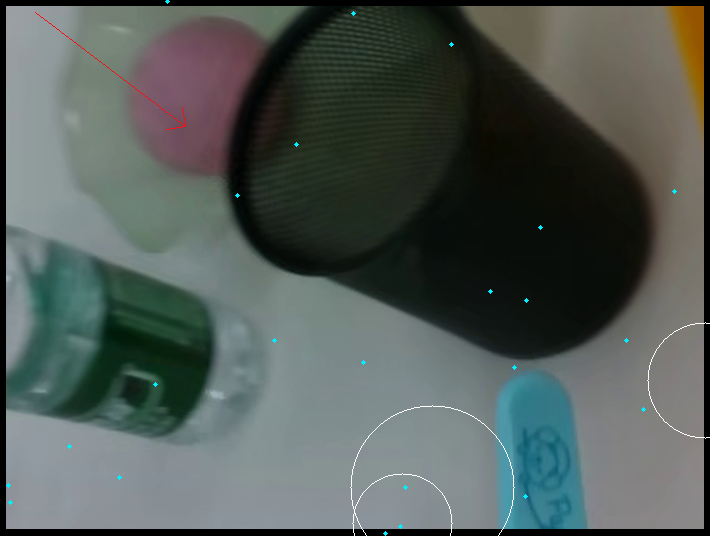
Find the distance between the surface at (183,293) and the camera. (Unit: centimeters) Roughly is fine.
37
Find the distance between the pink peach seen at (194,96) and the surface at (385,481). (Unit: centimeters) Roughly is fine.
16
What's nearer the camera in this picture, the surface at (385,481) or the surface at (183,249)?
surface at (385,481)
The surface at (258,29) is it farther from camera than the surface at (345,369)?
yes
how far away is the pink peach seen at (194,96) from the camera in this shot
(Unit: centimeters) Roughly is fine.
37
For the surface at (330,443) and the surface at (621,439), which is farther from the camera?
surface at (330,443)
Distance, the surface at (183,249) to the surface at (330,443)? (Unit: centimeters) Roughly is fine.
13
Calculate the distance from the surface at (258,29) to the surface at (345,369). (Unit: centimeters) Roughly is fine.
17
